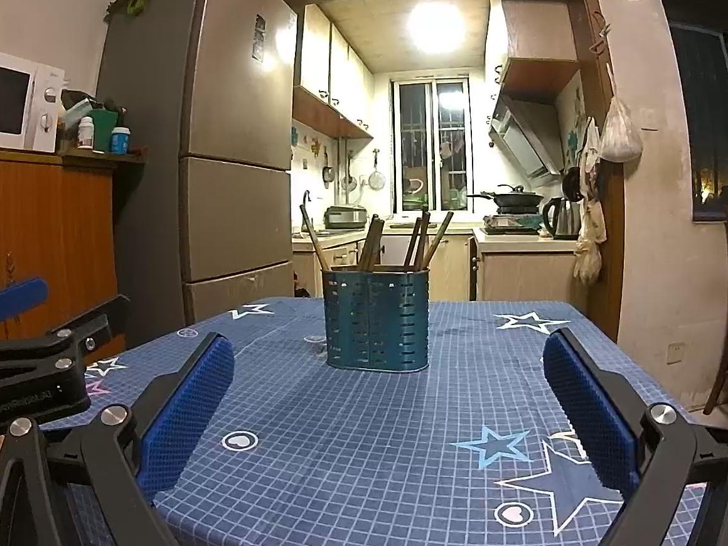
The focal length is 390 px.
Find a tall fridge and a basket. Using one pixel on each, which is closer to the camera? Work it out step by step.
Tall fridge: pixel (201, 68), depth ≈ 95.1 cm
Basket: pixel (376, 312), depth ≈ 49.8 cm
Compare the depths: 49.8 < 95.1
Answer: basket
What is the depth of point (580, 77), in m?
1.69
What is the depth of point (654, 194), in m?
1.28
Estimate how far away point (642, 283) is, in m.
1.29
